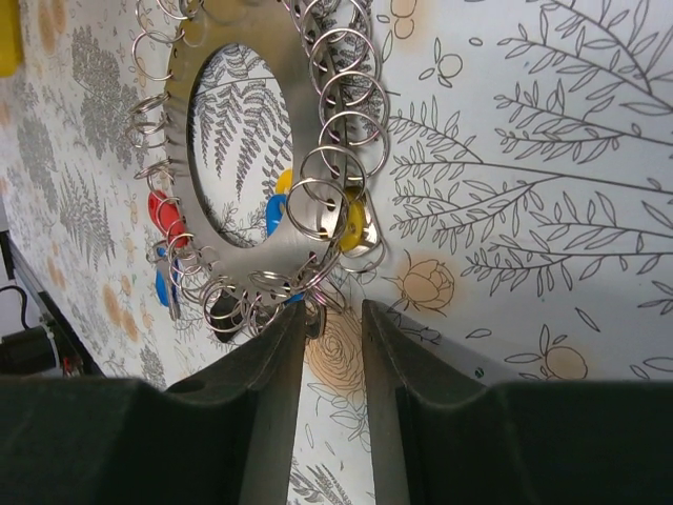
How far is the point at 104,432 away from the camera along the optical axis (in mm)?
31

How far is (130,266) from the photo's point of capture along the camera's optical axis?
319 mm

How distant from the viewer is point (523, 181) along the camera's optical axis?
0.347ft

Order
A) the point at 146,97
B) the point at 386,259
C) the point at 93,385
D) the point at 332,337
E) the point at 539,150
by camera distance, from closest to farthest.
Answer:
1. the point at 93,385
2. the point at 539,150
3. the point at 386,259
4. the point at 332,337
5. the point at 146,97

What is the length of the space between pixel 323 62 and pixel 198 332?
0.187 meters

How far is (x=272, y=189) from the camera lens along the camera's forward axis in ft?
0.581

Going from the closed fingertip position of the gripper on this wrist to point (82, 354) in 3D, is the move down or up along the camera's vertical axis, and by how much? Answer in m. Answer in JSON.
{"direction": "down", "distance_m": 0.100}

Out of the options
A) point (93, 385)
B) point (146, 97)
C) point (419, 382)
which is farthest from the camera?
point (146, 97)

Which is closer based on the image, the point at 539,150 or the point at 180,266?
the point at 539,150

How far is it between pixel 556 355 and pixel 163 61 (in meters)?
0.226

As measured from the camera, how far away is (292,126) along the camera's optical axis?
15.6cm

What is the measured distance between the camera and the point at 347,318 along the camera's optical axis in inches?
6.40

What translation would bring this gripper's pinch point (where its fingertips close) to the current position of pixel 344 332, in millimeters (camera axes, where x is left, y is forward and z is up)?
(-4, 16, -11)

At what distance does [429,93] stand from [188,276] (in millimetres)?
187

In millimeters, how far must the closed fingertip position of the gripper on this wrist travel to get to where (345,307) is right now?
13

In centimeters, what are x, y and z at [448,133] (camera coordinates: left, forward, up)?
(-3.2, 11.7, 3.5)

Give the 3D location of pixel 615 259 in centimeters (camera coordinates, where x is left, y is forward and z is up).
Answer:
(-6.5, 9.5, -0.1)

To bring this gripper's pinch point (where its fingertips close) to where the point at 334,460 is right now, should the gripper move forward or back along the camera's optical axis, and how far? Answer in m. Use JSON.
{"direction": "forward", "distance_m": 0.040}

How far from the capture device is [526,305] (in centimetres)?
11.2

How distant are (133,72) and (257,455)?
0.255 metres

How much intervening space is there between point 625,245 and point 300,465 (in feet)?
0.597

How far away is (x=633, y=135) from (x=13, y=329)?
3.252 ft

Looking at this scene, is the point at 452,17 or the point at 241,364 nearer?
the point at 241,364

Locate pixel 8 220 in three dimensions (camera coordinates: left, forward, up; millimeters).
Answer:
(537, 669, 60)

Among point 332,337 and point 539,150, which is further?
point 332,337

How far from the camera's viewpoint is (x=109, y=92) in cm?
27.4

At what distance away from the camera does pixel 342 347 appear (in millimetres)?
168
